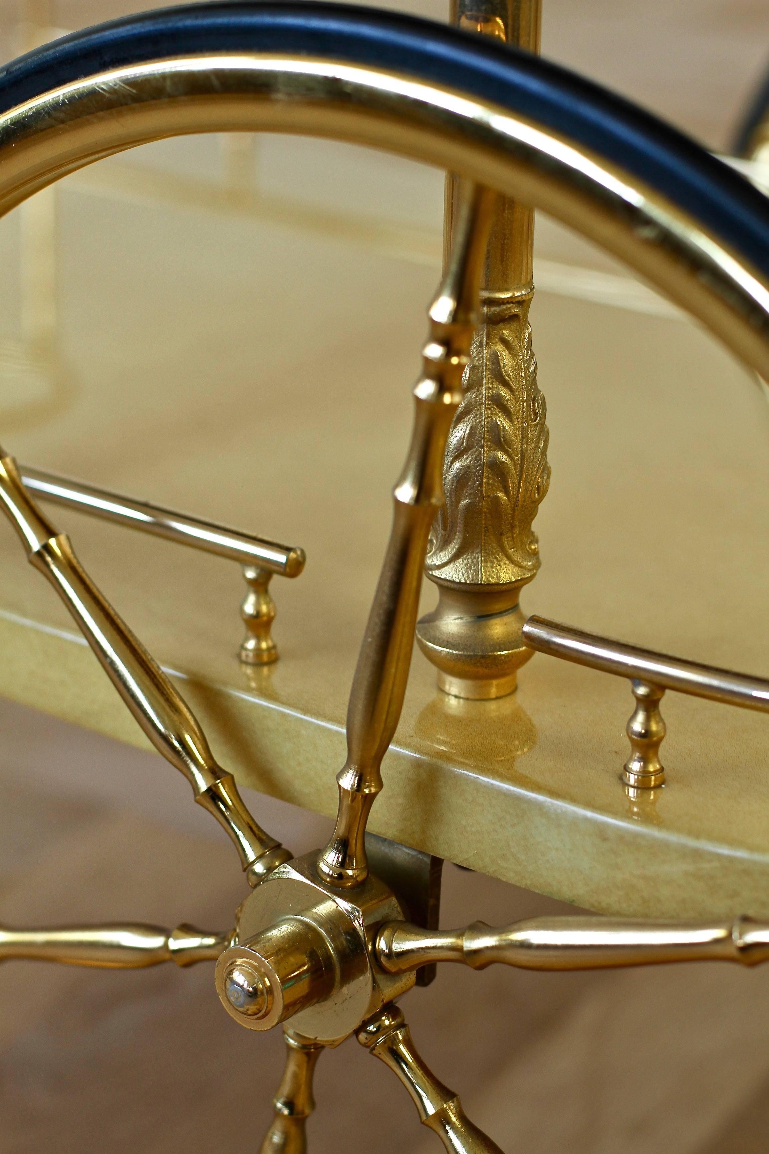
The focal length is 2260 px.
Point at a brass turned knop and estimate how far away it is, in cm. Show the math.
Position in the image: (645, 738)
Edge pixels: (644, 788), (647, 681)
Apparent span = √((647 − 644)² + (788 − 681)²) = 107 px
Physical span ≈ 2.4 cm
Distance from the camera = focal length × physical span / apparent span = 2260 × 2.4 / 107 = 50.7 cm
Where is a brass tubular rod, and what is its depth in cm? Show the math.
Position in the image: (405, 547)
Edge pixels: (335, 882), (480, 189)
Apparent span = √((480 − 335)² + (882 − 189)²) = 708 px
Physical span ≈ 14.0 cm
Distance from the camera = focal length × physical span / apparent span = 2260 × 14.0 / 708 = 44.7 cm
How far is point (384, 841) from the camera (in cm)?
55.6
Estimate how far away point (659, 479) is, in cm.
75.3
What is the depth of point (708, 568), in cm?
66.9
